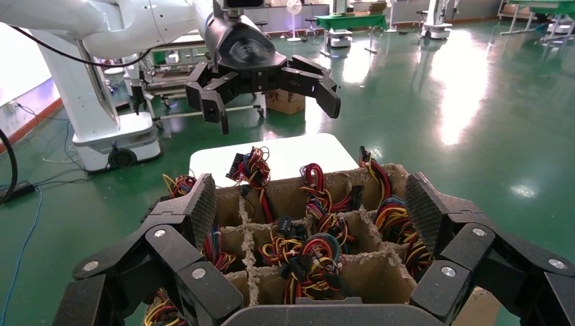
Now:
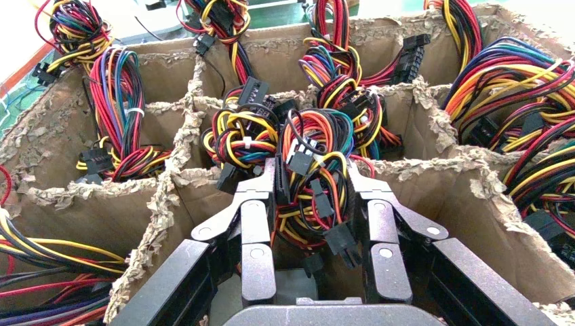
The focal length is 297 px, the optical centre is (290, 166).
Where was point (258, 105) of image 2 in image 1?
[291, 229]
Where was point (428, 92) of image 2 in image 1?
[367, 215]
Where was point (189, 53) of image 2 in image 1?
[234, 194]
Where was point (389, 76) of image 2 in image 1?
[346, 204]
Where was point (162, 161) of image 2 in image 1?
[233, 260]
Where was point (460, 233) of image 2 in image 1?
[389, 284]
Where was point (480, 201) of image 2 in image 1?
[393, 267]
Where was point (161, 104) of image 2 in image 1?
[229, 227]
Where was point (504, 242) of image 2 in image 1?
[403, 283]
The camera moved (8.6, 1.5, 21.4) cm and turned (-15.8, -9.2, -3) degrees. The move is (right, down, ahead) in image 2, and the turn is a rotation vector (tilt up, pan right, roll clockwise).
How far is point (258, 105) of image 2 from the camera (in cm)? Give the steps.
Same point in image 1: (291, 229)
Lens distortion: small
With the camera's turn undone = (291, 229) rotated by (15.8, 9.2, 3) degrees = (338, 148)
Parallax in x = 338 - 258 = 80 px
Pixels from centre = 338 - 290 = 48 px
Depth = (focal length * move right - pixels from centre * move ahead) / parallax = (297 * 8.6 - 48 * 21.4) / 80 = (2554.2 - 1027.2) / 80 = 1527 / 80 = 19.1 cm
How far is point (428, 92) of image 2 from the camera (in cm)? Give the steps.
Same point in image 1: (367, 215)
Lens distortion: small
With the camera's turn undone = (367, 215) rotated by (15.8, 9.2, 3) degrees = (419, 138)
Parallax in y = 138 - 92 = 46 px
Pixels from centre = 138 - 166 = -28 px
Depth = (focal length * move down - pixels from centre * move ahead) / parallax = (297 * 1.5 - (-28) * 21.4) / 46 = (445.5 - (-599.2)) / 46 = 1044.7 / 46 = 22.7 cm
